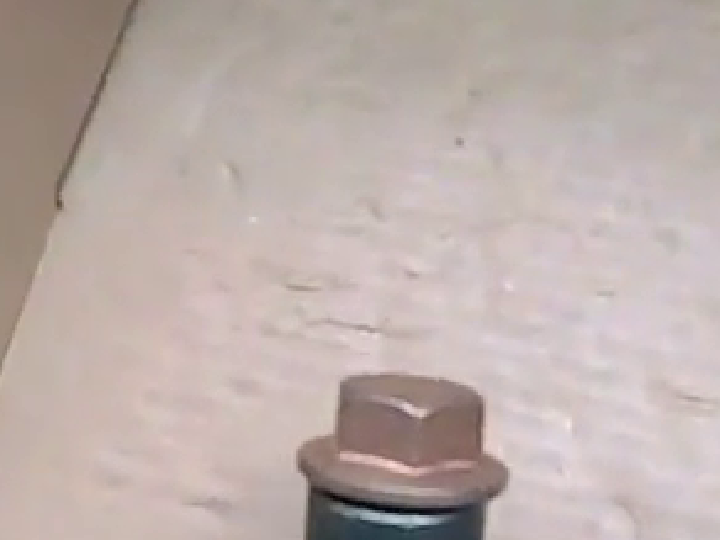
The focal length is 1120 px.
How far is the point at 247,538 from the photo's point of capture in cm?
15.1

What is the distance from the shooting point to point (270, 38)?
0.573 ft

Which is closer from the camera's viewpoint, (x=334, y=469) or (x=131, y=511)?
(x=334, y=469)

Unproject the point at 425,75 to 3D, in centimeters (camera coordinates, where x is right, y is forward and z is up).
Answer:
(1.0, 16.6, 2.8)

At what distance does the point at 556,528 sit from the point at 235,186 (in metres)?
0.07

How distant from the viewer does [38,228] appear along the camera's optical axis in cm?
17.1

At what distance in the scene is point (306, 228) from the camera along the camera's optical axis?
0.536ft

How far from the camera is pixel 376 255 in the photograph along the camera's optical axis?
0.522ft

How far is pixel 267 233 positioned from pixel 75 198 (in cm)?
3.1

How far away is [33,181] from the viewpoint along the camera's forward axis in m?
0.17

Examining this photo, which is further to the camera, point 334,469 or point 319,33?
point 319,33

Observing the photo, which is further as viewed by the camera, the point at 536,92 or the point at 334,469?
the point at 536,92

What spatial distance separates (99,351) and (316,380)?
0.03 m

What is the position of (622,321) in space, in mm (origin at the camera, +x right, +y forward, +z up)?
(35, 146, -7)

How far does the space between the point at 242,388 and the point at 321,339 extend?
1.3cm

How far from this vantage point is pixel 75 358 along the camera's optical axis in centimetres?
16.7

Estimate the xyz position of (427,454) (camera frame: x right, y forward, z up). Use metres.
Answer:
(0.006, 0.105, -0.017)

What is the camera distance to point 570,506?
140 millimetres

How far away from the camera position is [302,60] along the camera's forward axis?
0.565 ft

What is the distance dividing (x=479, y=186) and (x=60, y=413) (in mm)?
68
